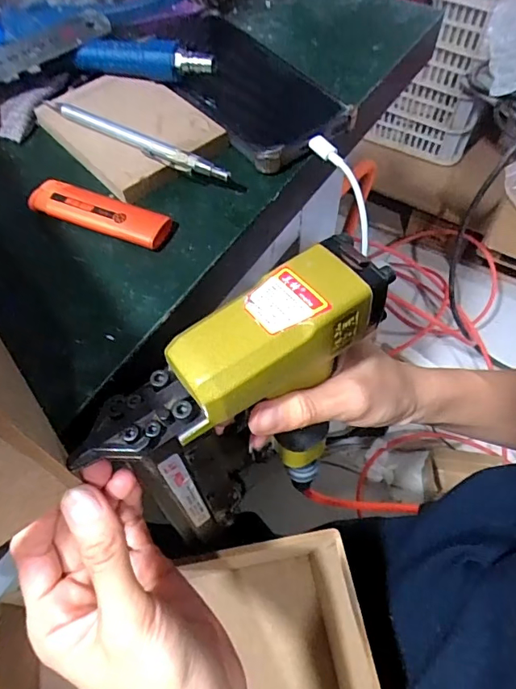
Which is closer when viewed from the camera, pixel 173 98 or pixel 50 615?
pixel 50 615

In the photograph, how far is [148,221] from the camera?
27.1 cm

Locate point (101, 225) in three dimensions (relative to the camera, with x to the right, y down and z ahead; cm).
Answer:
(-8.8, -6.7, 27.2)

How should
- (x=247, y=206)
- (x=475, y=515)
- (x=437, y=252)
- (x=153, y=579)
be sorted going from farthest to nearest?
(x=437, y=252) → (x=475, y=515) → (x=247, y=206) → (x=153, y=579)

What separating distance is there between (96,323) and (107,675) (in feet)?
0.511

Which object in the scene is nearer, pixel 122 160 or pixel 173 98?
pixel 122 160

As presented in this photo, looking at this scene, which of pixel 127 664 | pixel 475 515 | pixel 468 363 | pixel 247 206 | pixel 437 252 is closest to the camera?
pixel 127 664

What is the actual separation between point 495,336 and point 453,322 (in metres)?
0.121

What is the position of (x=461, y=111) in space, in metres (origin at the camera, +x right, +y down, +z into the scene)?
(0.459, -0.524, 1.098)

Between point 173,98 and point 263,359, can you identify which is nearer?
point 263,359

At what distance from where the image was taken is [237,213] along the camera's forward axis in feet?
0.949

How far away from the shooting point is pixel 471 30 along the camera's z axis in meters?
0.962

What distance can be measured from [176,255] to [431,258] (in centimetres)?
110.4

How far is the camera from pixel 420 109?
3.668 ft

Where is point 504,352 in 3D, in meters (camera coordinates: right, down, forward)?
(0.567, 0.019, 1.121)

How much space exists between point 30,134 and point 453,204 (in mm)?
1047

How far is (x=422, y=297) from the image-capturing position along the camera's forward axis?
1.169m

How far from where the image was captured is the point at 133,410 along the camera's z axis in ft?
0.652

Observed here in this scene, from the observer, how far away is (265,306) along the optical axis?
0.206 metres

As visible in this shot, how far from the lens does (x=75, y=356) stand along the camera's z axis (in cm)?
24.1

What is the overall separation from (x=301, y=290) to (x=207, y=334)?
0.147ft

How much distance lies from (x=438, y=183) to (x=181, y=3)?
37.31 inches

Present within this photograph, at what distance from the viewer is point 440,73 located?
1.042 metres
